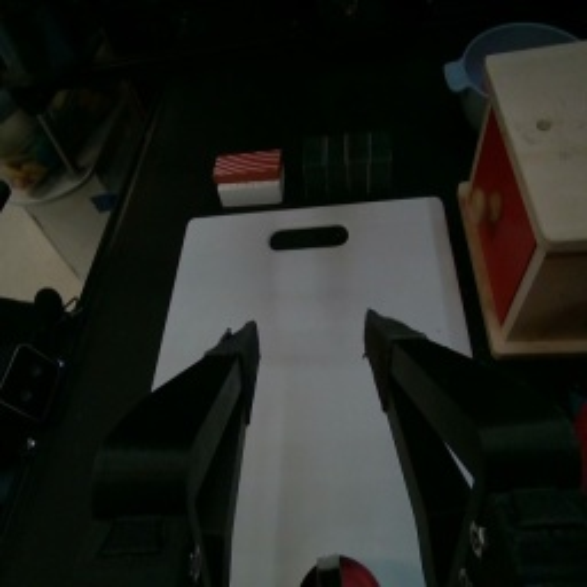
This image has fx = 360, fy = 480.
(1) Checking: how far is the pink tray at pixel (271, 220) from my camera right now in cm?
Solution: I'd need a view that shows the pink tray, and this one doesn't.
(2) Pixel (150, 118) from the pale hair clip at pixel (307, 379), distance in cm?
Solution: No pale hair clip in view, so I can't say.
